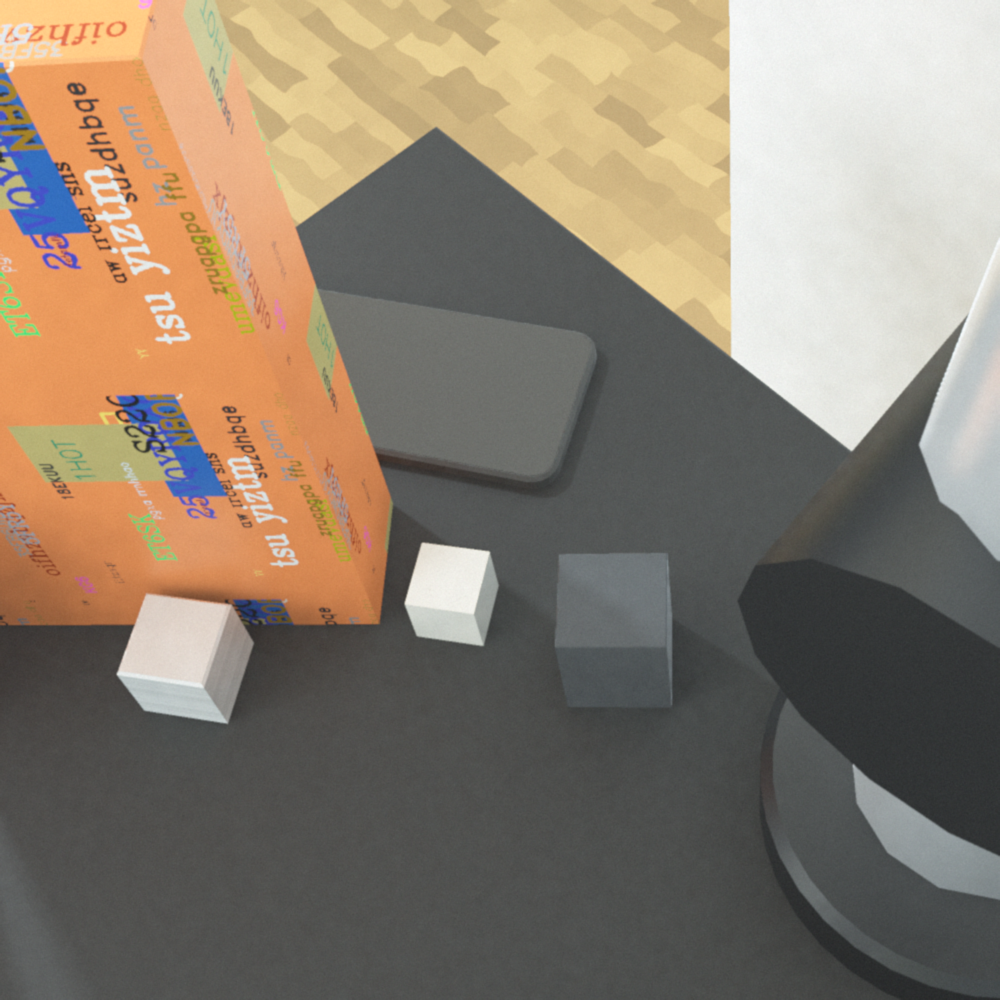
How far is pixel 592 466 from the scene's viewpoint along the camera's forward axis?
632mm

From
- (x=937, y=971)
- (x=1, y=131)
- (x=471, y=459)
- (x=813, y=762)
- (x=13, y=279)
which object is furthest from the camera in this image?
(x=471, y=459)

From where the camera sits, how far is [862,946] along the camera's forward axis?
1.607 ft

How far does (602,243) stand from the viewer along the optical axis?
1816 mm

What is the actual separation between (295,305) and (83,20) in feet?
0.444

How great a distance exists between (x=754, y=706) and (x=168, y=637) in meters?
0.213

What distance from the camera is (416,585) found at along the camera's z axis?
0.584 meters

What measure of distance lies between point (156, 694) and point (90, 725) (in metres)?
0.037

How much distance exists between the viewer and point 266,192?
463 mm

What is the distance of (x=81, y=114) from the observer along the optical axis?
1.251ft

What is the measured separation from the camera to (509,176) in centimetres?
188.9

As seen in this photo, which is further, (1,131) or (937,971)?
(937,971)

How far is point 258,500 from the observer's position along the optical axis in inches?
20.96

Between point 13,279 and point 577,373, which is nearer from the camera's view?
point 13,279

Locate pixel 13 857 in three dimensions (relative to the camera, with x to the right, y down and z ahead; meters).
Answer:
(-0.177, 0.130, 0.576)

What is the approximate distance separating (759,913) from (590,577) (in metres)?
0.126

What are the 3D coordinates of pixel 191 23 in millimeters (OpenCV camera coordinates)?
(-78, -120, 399)
